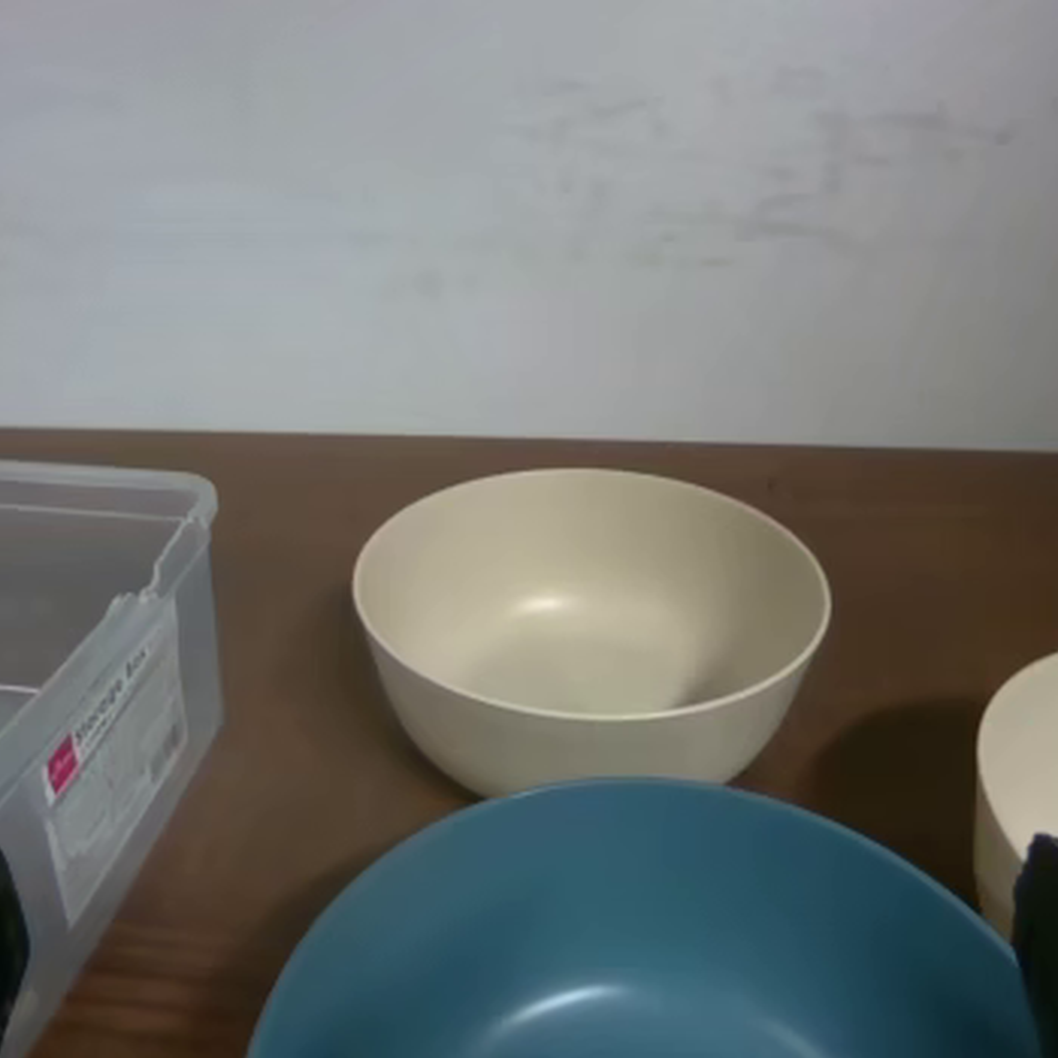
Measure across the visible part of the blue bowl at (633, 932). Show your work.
True span: about 15.2 cm
Opposite edges: (309, 934), (989, 934)
Apparent span = 989 - 309 = 680 px
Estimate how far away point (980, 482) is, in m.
0.580
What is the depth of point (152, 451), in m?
0.619
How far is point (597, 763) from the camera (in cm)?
29.4
